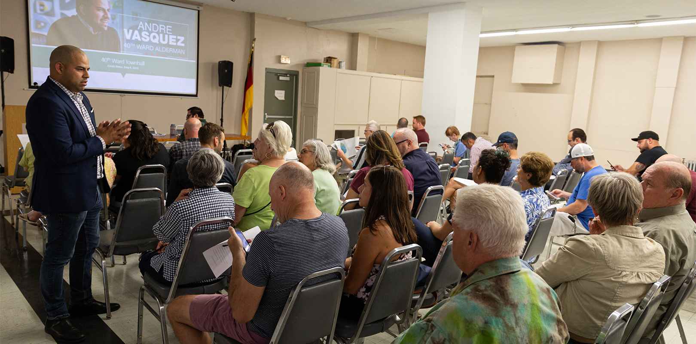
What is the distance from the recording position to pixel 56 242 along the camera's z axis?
2494 millimetres

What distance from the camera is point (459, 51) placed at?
8.00m

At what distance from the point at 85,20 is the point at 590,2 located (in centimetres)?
866

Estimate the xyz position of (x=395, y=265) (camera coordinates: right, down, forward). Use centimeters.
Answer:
(22, 44, 198)

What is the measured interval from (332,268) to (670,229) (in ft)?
6.24

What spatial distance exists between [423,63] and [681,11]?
23.8ft

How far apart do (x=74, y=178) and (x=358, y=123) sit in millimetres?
9183

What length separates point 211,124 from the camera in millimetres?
3990

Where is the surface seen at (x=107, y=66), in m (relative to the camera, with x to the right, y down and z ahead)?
(-4.46, -1.95, 7.88)

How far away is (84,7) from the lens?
746 cm

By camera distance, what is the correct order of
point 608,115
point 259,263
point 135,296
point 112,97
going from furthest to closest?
point 608,115, point 112,97, point 135,296, point 259,263

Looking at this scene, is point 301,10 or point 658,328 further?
point 301,10

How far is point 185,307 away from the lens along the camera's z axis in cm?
207

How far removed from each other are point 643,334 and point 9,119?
8.64 m

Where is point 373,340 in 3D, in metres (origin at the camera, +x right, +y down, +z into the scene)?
(0.18, 1.14, 2.90)

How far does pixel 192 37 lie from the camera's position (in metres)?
8.88

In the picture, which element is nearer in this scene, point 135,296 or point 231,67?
point 135,296

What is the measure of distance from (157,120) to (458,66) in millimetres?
6050

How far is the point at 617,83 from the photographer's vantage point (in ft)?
36.2

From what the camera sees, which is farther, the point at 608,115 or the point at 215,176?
the point at 608,115

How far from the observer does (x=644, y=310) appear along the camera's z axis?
1.76m

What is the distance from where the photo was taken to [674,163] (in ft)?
8.29

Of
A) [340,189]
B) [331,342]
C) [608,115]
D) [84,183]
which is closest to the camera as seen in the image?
[331,342]
